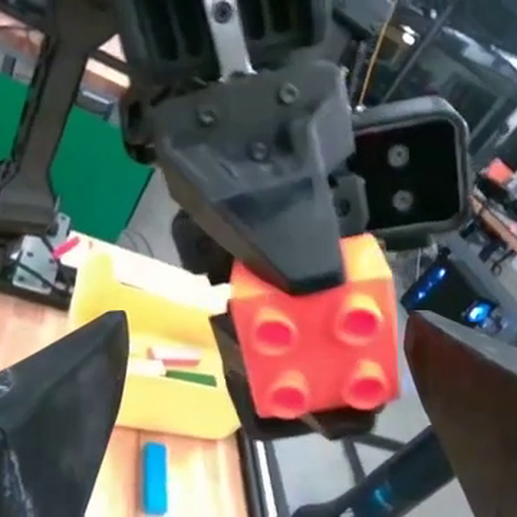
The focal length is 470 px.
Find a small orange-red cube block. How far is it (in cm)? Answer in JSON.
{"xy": [318, 338], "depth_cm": 9.2}
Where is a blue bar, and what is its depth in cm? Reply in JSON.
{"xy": [155, 450], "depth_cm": 53.5}
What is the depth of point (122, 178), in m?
1.591
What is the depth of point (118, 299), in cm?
63.3
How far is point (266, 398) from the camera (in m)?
0.097
